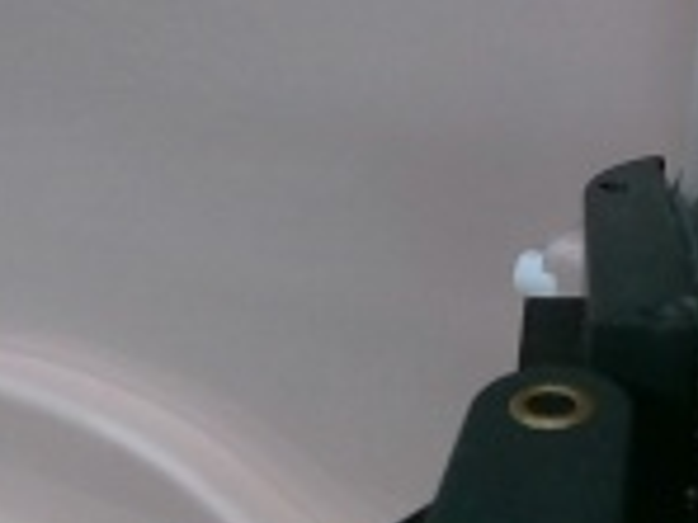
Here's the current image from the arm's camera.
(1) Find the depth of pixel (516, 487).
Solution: 6 cm
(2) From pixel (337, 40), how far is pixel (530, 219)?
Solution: 4 cm
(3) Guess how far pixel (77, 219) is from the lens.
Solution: 20 cm
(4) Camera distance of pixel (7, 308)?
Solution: 22 cm
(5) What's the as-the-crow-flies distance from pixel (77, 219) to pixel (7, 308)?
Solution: 3 cm
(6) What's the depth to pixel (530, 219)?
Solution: 15 cm
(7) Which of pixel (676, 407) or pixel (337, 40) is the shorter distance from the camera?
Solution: pixel (676, 407)
